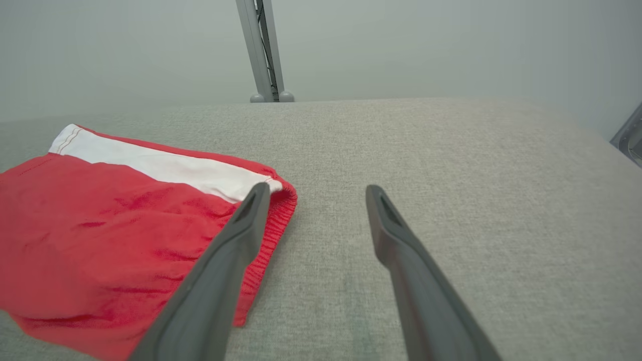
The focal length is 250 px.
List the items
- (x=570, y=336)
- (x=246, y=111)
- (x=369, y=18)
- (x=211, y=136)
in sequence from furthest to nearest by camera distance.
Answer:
(x=369, y=18)
(x=246, y=111)
(x=211, y=136)
(x=570, y=336)

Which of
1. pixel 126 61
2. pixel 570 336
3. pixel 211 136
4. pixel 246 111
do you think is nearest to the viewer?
pixel 570 336

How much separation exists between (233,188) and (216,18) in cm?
50.7

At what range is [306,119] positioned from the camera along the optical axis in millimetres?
306

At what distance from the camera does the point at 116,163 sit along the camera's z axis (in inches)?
8.84

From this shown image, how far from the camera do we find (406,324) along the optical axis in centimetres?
6.6

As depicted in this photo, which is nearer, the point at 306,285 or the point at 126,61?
the point at 306,285

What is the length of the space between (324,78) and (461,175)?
1.565ft

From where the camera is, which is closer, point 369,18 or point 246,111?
point 246,111

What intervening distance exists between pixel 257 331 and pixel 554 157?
0.30 metres

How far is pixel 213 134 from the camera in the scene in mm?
284

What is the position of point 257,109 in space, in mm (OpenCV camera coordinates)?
(-88, -96, 344)

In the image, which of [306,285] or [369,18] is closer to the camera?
[306,285]

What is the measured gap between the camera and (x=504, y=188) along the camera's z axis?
20.1 centimetres

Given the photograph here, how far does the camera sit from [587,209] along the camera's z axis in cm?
18.2

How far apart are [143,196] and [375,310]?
0.19 m

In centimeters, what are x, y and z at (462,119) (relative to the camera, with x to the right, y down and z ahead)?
(16.7, -6.8, 28.6)

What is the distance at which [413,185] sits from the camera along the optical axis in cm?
20.7

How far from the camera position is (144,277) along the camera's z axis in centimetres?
13.3

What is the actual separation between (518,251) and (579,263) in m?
0.04

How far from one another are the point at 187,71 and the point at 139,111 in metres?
0.29

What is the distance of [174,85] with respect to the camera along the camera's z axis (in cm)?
61.9

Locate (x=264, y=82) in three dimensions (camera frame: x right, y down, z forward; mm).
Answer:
(-140, -238, 618)
